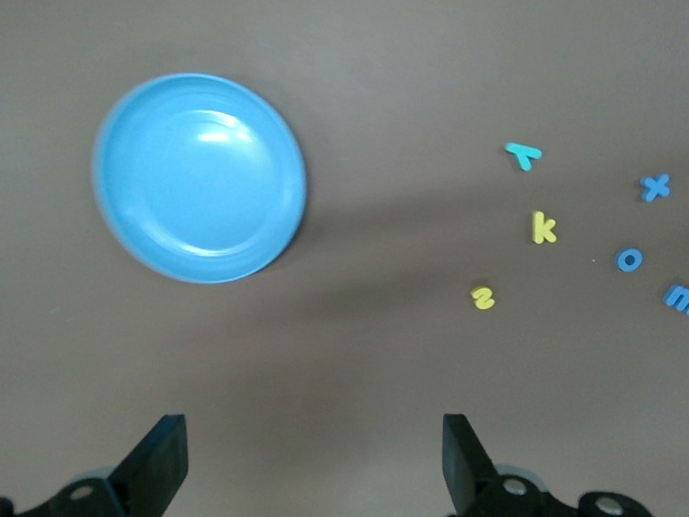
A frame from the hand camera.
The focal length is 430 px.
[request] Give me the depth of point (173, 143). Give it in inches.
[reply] 16.5 inches
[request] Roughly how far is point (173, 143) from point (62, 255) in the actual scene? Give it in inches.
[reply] 7.0 inches
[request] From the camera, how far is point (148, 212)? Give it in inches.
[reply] 17.1 inches
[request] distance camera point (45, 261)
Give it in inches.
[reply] 18.0 inches
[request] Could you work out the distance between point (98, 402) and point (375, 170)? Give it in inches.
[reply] 16.4 inches
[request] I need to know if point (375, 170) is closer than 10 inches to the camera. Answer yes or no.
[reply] no
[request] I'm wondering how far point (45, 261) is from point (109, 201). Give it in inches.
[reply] 4.5 inches
